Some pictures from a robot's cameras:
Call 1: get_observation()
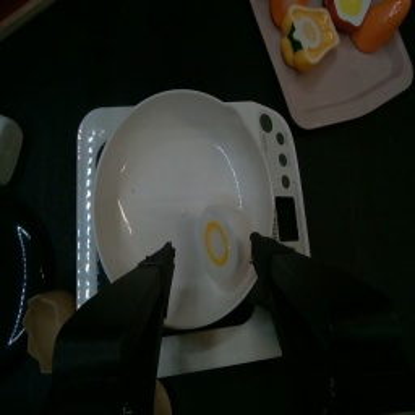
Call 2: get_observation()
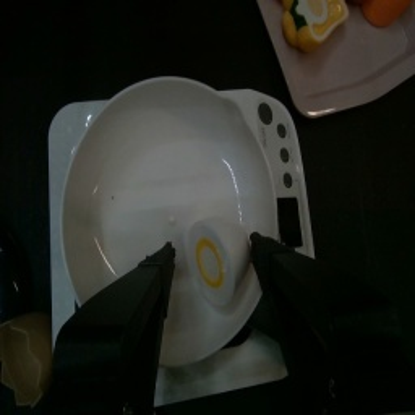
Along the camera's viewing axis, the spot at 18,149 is 16.8 cm out.
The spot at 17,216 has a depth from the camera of 16.2 cm.
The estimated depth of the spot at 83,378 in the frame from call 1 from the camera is 6.8 cm.
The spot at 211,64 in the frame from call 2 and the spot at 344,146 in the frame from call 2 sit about 12.7 cm from each other.
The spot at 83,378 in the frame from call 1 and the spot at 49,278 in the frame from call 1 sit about 12.9 cm from each other.
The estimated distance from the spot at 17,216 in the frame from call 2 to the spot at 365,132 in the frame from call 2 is 27.8 cm.
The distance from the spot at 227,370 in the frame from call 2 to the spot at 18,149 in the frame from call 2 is 17.5 cm.
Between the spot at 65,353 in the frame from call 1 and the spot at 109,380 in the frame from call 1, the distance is 1.3 cm.
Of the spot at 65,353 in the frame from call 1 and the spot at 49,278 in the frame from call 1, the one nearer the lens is the spot at 65,353 in the frame from call 1.
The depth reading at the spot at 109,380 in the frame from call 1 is 6.9 cm.
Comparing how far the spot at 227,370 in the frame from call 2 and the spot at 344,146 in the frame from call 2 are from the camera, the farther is the spot at 344,146 in the frame from call 2.
